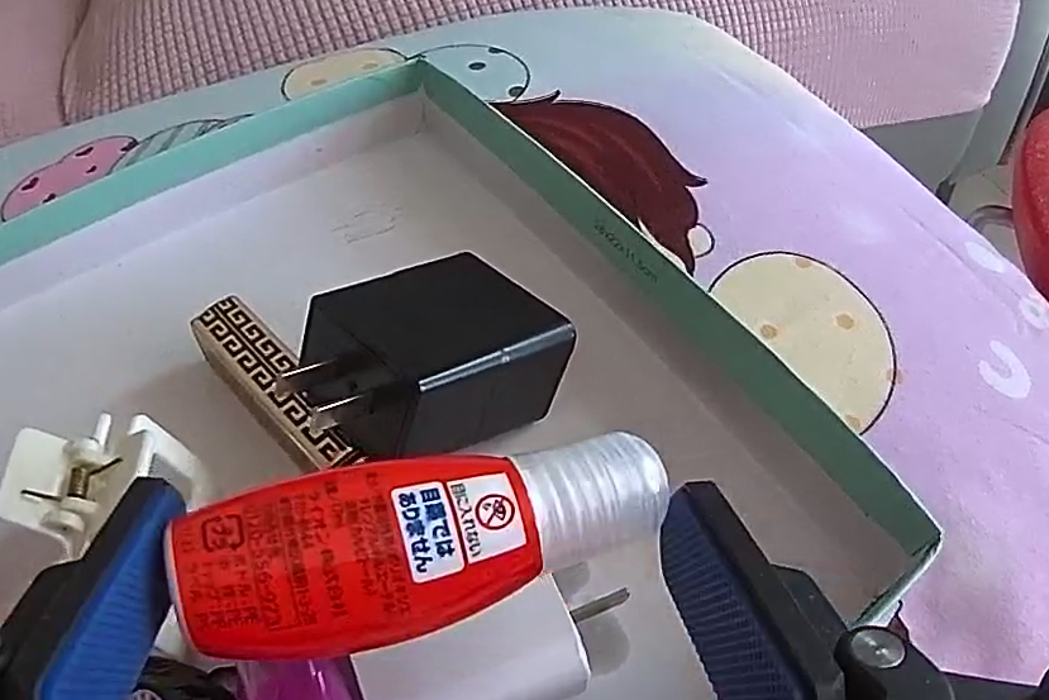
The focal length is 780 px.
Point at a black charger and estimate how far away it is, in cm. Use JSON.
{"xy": [418, 360], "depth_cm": 15.8}
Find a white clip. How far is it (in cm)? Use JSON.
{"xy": [60, 485], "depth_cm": 14.6}
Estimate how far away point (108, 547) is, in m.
0.091
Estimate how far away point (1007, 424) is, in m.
0.171
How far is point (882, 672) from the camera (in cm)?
6.4
